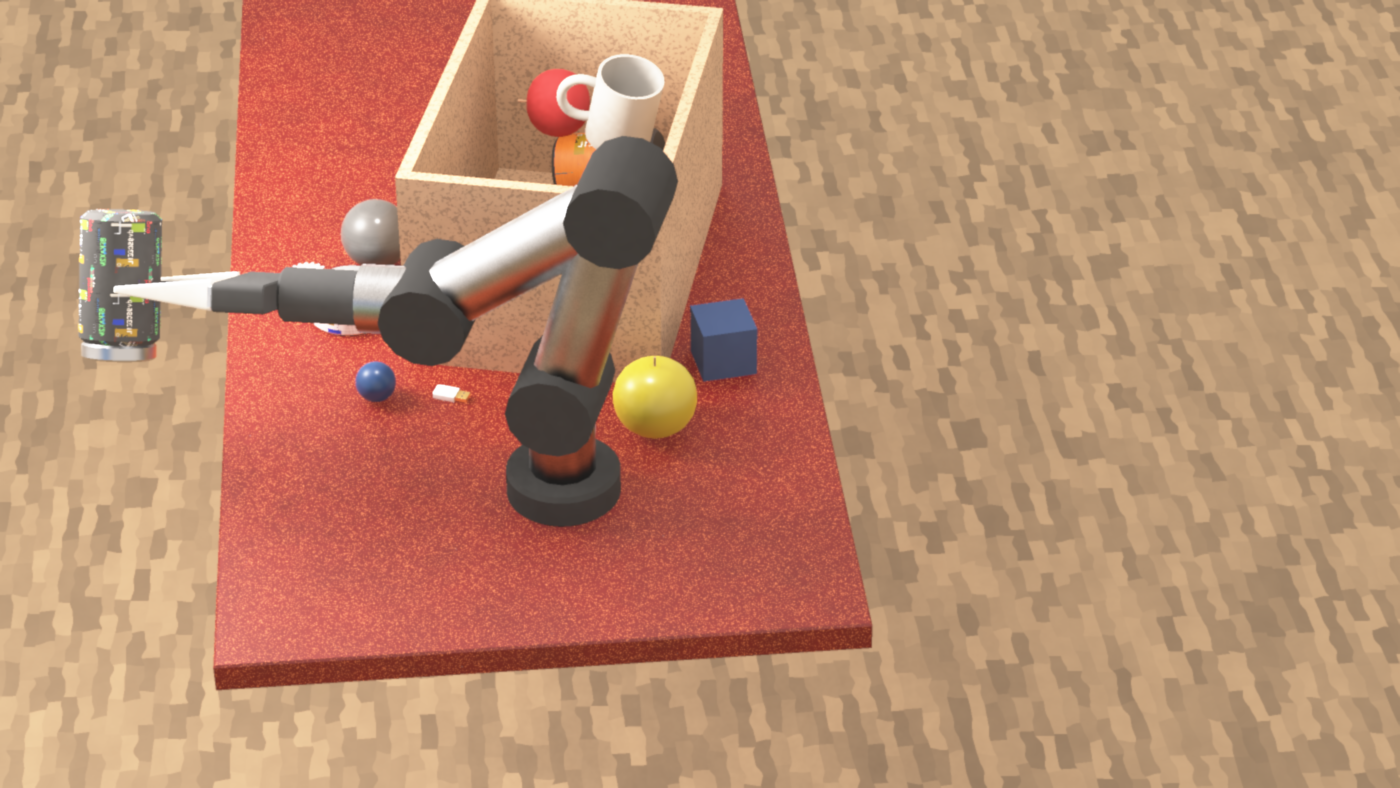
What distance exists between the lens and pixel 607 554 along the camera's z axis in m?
2.844

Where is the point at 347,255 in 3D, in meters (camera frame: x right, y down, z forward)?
(-0.374, -0.147, 3.243)

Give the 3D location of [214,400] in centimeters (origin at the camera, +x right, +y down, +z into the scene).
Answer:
(-69.6, 0.9, 438.2)

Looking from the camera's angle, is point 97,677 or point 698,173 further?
point 97,677

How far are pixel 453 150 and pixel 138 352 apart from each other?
0.441m

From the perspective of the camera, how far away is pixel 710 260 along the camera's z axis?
323.6 cm

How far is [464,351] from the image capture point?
10.070 ft

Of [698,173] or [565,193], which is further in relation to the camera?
[698,173]

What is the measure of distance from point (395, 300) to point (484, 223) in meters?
0.201

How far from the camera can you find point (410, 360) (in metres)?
2.839

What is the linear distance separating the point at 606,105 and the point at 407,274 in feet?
1.278

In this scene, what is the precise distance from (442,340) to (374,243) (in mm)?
387

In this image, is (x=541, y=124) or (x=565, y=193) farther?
(x=541, y=124)

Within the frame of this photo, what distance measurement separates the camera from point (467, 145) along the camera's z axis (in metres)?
3.206

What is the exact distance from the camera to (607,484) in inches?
113.15

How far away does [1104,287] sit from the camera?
4.613m

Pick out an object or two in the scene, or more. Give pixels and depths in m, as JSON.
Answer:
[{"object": "ball", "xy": [375, 381], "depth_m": 3.007}, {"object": "mug", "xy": [618, 99], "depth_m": 3.107}]

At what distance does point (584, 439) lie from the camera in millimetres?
2814
